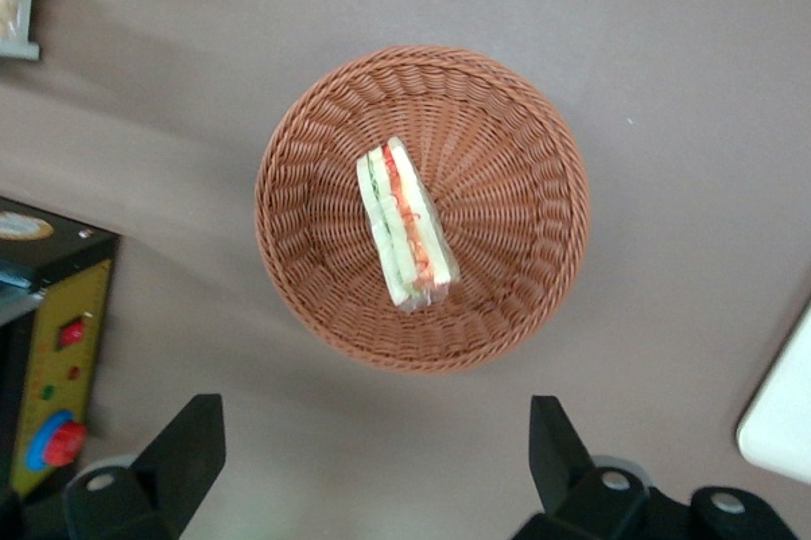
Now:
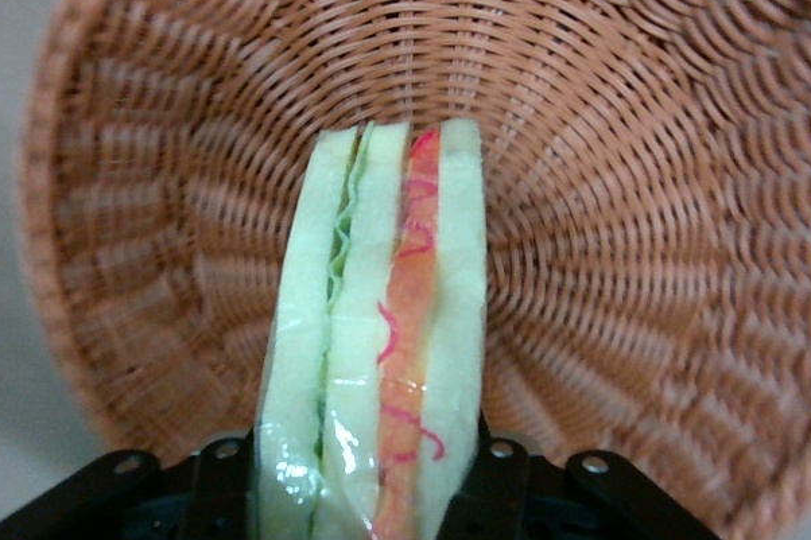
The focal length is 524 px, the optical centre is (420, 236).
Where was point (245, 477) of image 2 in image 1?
on the gripper
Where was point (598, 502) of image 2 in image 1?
on the gripper
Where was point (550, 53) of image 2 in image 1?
[428, 120]
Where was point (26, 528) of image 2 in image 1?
on the gripper
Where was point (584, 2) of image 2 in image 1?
[431, 97]
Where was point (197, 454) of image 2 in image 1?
on the gripper
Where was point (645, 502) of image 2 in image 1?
on the gripper
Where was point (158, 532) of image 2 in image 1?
on the gripper
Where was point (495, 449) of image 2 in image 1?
on the gripper
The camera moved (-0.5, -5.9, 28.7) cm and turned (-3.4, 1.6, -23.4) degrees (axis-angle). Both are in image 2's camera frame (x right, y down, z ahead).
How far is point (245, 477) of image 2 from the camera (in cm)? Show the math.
Match in image 1: it moves with the camera, so can't triangulate
Estimated depth ≈ 10.6 cm
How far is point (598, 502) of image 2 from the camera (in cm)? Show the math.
Match in image 1: it moves with the camera, so can't triangulate
Estimated depth ≈ 9.8 cm
